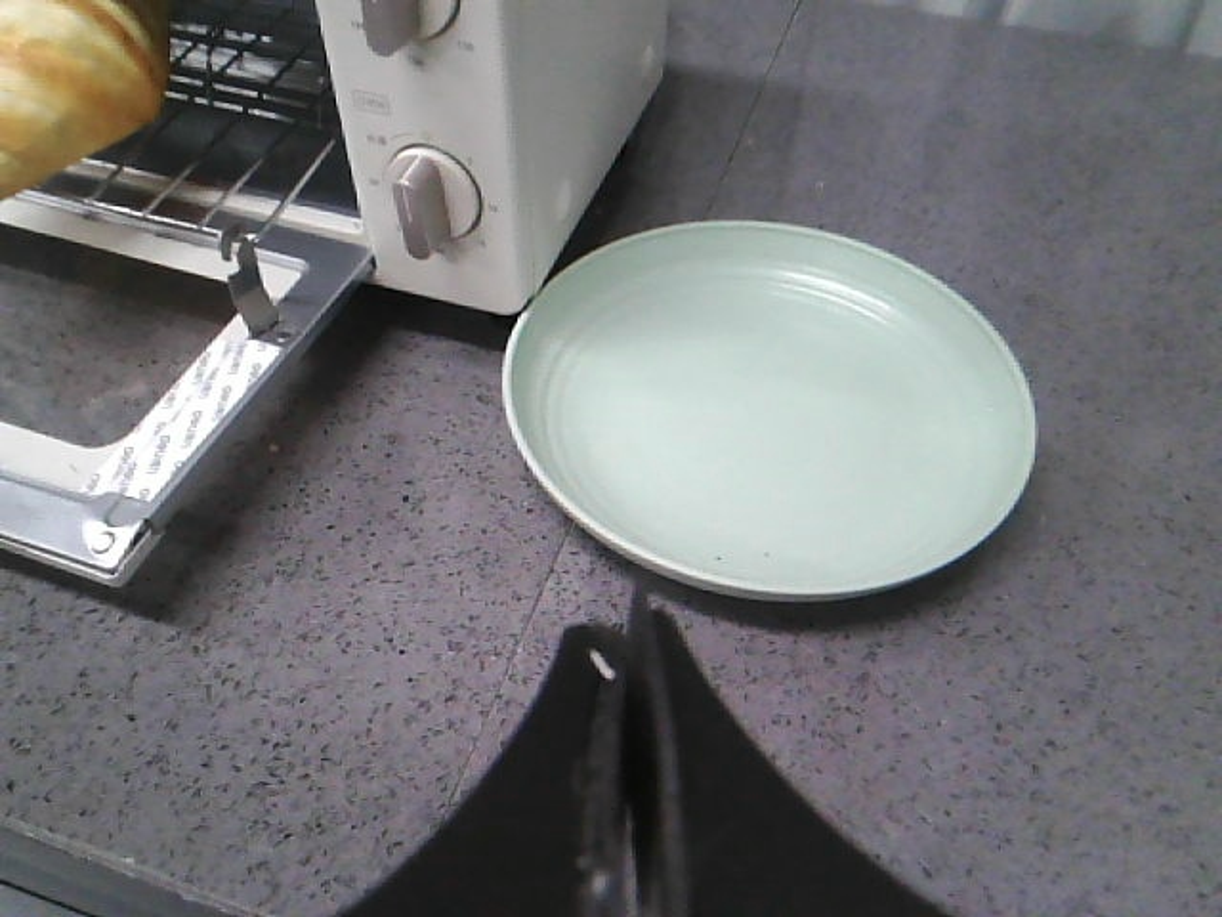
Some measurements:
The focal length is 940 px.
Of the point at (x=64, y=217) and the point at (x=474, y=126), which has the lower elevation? It's the point at (x=64, y=217).
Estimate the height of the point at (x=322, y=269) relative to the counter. It's 41 millimetres up.
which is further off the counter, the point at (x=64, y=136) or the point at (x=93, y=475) It's the point at (x=64, y=136).
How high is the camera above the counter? It's 270 millimetres up.
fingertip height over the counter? The drop is 163 millimetres.
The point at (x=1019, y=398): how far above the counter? It's 26 millimetres up.
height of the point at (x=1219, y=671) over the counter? Its height is 0 millimetres.
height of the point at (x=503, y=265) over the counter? It's 53 millimetres up.
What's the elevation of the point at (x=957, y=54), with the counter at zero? It's 0 millimetres up.
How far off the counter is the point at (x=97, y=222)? Its height is 38 millimetres.
